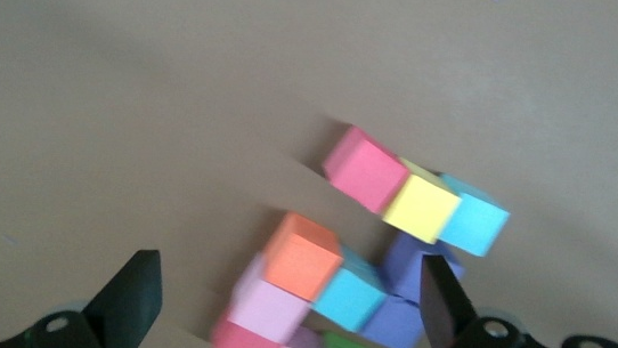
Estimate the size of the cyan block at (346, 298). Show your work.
Real size ≈ 7.5 cm
Edges: (333, 321), (369, 263)
Size in the image = √((369 - 333)² + (321 - 263)²) = 68 px
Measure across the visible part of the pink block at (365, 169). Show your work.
Real size ≈ 6.1 cm
Edges: (348, 194), (383, 146)
Size in the image = √((383 - 348)² + (194 - 146)²) = 59 px
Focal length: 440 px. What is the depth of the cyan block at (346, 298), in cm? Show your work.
Depth = focal length × real size / size in the image = 440 × 7.5 / 68 = 48.5 cm
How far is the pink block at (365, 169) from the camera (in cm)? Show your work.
Depth = focal length × real size / size in the image = 440 × 6.1 / 59 = 45.5 cm
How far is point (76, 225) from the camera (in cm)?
49.5
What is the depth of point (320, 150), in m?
0.504
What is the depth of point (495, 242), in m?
0.550
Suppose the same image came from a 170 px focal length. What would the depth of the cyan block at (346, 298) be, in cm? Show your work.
Depth = focal length × real size / size in the image = 170 × 7.5 / 68 = 18.8 cm
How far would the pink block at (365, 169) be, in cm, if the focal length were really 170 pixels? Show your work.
Depth = focal length × real size / size in the image = 170 × 6.1 / 59 = 17.6 cm
